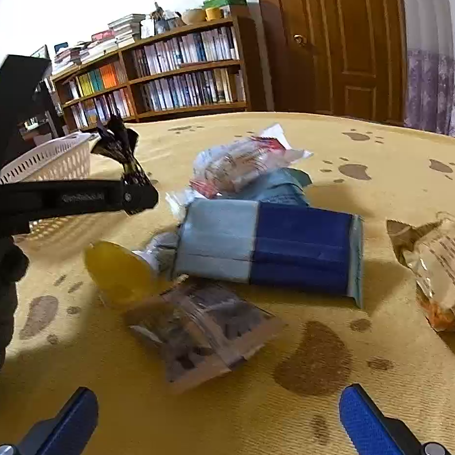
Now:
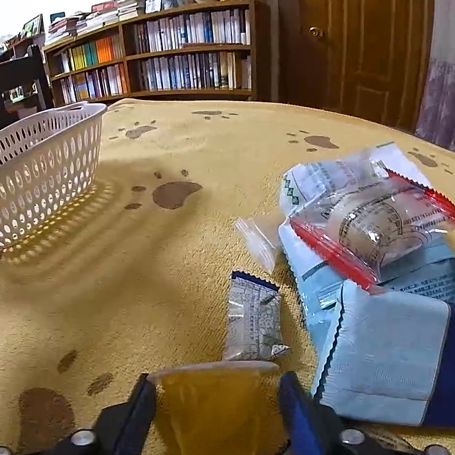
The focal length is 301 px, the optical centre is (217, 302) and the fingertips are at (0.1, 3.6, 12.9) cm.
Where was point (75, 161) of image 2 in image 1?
[67, 177]
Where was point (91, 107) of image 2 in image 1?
[82, 135]
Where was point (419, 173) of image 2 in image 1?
[280, 135]
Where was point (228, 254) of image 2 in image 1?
[160, 216]
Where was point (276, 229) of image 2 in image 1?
[184, 191]
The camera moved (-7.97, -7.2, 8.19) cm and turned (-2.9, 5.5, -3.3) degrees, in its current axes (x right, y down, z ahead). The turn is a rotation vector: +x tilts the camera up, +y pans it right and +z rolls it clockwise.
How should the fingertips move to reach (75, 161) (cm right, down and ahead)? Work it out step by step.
Match in image 1: (67, 177)
Lens distortion: too large to triangulate
Depth by eye: about 19.2 cm
Right of the camera: about -10.8 cm
Down from the camera: about -10.7 cm
Offset = (right, down, depth) - fingertips = (-10.8, -10.7, 19.2) - (0.1, 3.6, 12.9) = (-10.9, -14.3, 6.3) cm
Is that point where the fingertips would close? no
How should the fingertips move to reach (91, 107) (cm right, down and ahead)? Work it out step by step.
Match in image 1: (82, 135)
Lens distortion: too large to triangulate
Depth by eye: about 20.7 cm
Right of the camera: about -11.1 cm
Down from the camera: about -17.2 cm
Offset = (right, down, depth) - fingertips = (-11.1, -17.2, 20.7) - (0.1, 3.6, 12.9) = (-11.2, -20.8, 7.8) cm
Is that point where the fingertips would close? no
